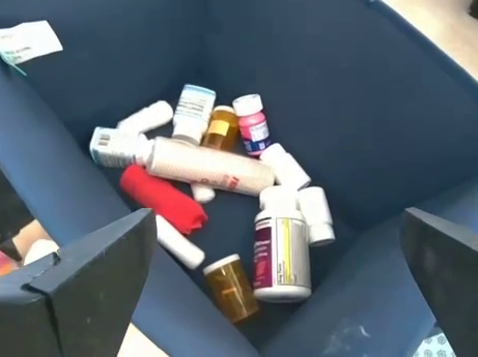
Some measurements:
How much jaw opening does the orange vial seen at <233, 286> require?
About 4.5 centimetres across.
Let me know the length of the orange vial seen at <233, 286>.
It comes to about 7.1 centimetres.
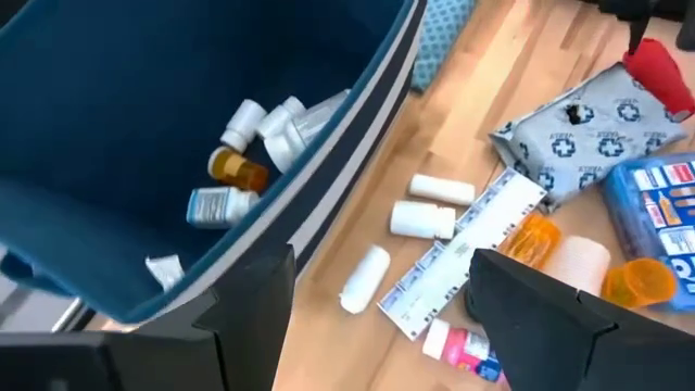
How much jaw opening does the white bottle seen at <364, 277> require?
About 3.2 centimetres across.
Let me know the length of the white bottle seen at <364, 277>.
It comes to about 8.2 centimetres.
